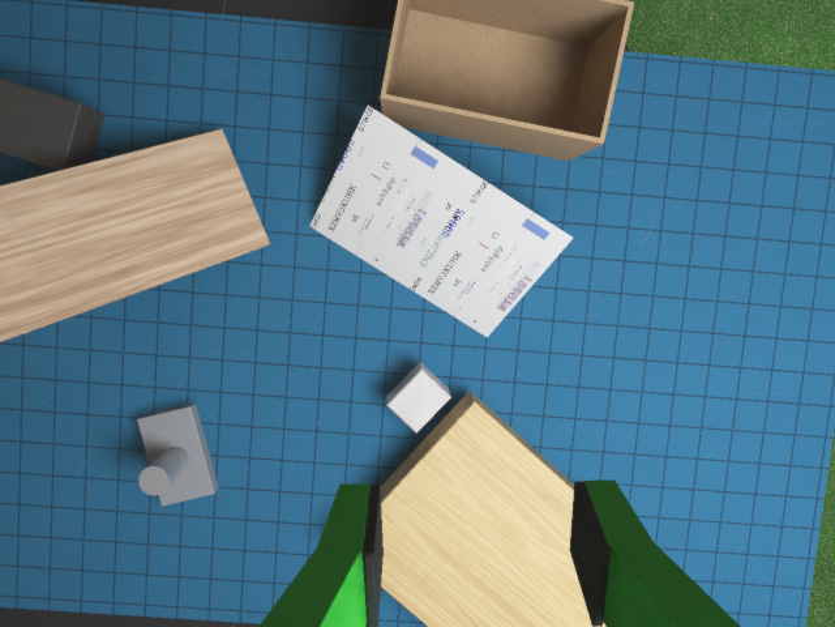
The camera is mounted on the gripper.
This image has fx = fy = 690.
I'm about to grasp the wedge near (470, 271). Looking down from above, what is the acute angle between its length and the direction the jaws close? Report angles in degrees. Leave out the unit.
33
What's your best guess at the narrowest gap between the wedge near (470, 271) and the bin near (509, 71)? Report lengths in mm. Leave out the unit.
4
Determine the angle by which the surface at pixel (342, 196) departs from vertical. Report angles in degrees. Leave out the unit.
52
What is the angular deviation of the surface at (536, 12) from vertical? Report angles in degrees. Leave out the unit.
0
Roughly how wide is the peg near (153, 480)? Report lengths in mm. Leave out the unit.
19
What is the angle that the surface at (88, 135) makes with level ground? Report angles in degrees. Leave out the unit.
90
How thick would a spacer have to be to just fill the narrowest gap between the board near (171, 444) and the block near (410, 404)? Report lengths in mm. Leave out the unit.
134
